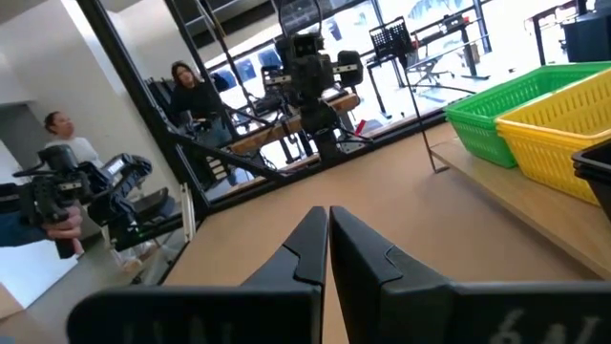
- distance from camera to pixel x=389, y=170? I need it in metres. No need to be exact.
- 0.63 m
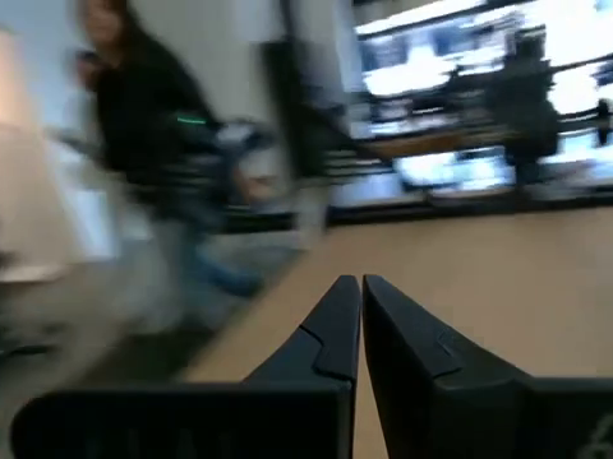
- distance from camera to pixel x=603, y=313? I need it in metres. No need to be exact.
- 0.41 m
